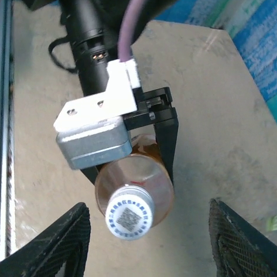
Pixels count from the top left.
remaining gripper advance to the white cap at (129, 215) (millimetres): 31
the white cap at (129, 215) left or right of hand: left
